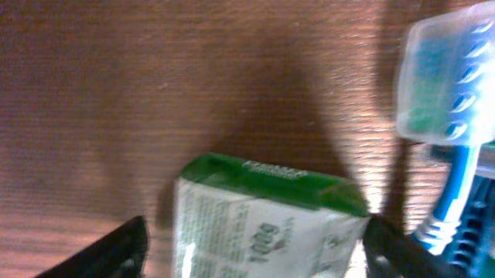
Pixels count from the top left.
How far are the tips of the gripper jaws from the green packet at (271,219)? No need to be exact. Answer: 3 cm
